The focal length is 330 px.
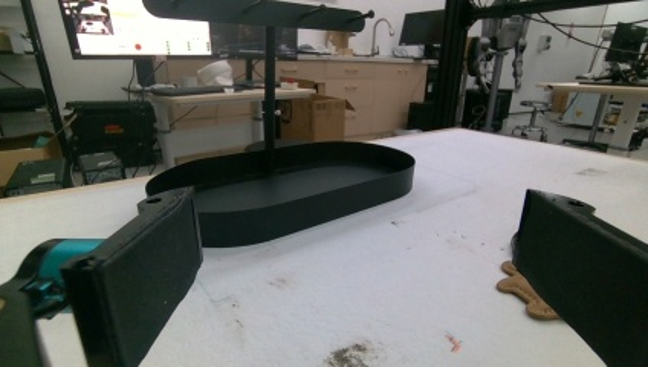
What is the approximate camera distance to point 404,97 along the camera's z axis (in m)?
3.346

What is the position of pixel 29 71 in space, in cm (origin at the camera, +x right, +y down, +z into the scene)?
(-206.2, -78.8, 230.6)

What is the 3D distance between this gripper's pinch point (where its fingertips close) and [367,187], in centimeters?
20.7

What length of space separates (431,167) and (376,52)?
303.0 centimetres

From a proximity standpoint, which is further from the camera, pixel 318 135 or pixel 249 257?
pixel 318 135

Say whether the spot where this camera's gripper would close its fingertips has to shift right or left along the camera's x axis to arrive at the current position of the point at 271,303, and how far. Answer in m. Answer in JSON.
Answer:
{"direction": "left", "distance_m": 0.041}

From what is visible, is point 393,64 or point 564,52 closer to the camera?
point 393,64

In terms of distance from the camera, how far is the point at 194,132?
1.874 m

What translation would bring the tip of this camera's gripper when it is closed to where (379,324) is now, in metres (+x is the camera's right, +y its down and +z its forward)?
(0.021, 0.070, 0.069)

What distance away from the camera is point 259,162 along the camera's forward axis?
41.1cm

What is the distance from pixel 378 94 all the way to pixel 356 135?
0.440 m

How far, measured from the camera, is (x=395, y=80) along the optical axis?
3.204 m

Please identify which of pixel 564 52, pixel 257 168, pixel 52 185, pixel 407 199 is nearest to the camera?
pixel 407 199

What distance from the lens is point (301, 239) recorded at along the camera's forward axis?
27.0 cm

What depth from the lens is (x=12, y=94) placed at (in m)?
2.063

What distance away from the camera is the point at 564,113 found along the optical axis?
3846 millimetres

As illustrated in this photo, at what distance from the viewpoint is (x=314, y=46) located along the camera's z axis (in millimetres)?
2701

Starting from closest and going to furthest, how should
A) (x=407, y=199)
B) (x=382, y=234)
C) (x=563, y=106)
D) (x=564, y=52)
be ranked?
(x=382, y=234), (x=407, y=199), (x=564, y=52), (x=563, y=106)

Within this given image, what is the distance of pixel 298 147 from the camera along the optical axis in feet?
1.460

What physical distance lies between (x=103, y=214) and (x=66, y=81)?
111.18 inches

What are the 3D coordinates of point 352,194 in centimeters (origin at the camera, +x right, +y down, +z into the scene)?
(2.6, 1.0, 30.7)

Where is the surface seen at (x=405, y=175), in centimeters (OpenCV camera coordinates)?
(8.6, -0.9, 35.0)

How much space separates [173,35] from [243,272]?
1658mm

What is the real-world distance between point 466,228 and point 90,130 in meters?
2.753

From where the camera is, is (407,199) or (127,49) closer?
(407,199)

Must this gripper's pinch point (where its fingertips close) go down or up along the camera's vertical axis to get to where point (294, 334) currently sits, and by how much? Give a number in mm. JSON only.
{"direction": "down", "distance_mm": 72}

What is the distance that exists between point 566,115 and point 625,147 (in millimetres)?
2576
